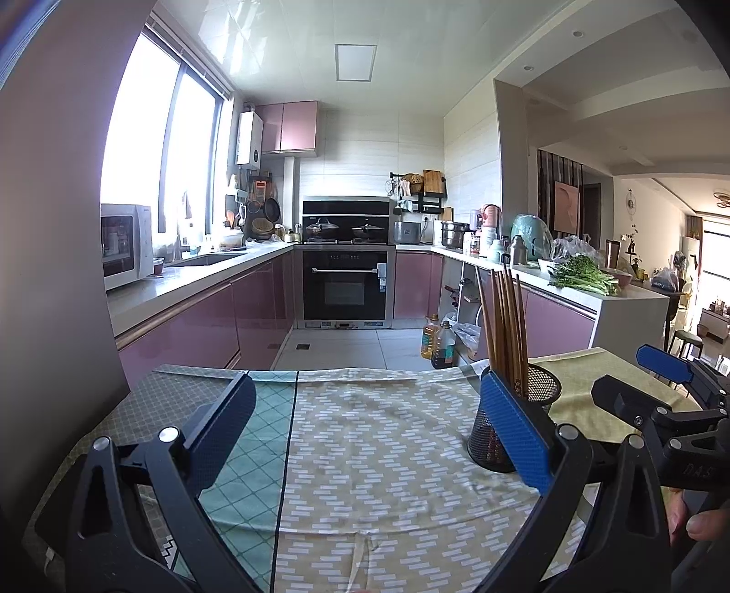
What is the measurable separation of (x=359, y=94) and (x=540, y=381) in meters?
2.867

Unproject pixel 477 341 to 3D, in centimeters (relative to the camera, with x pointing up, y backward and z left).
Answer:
(-28.9, -164.9, -68.9)

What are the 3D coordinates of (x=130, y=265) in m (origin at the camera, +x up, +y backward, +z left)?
(0.091, -0.630, 0.728)

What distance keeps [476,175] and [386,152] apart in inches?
43.80

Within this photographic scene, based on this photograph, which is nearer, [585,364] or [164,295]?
[585,364]

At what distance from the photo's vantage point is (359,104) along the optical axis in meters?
2.475

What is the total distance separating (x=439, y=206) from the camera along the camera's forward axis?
2.939 m

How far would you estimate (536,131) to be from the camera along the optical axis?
2.533 meters

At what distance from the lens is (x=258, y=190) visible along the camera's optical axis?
257.2cm

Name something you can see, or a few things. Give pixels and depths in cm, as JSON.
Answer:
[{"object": "black built-in oven", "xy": [346, 286], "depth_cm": 254.6}]

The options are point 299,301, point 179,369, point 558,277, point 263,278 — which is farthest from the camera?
point 299,301

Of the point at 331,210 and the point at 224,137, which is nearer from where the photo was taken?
the point at 224,137

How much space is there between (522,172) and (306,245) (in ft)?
6.256

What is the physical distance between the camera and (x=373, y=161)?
280.7 cm

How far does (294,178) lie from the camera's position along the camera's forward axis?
2729 millimetres

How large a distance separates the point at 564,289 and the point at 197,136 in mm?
2532

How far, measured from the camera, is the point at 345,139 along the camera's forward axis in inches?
107.14

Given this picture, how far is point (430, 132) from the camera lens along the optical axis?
2.764 meters
